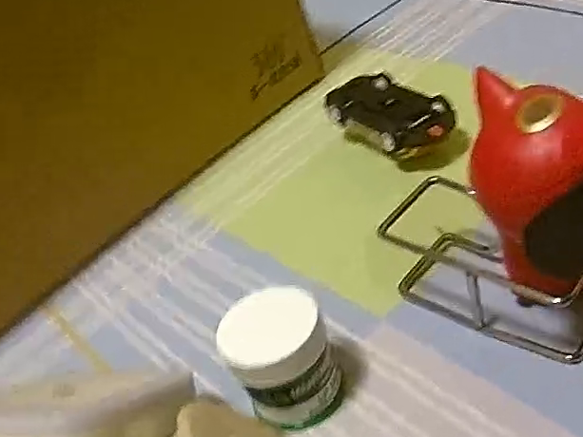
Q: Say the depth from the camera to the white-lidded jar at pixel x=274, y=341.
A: 19.5 cm.
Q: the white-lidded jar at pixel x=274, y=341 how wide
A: 2.8 cm.
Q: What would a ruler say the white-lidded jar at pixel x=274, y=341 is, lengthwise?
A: 4.2 cm.
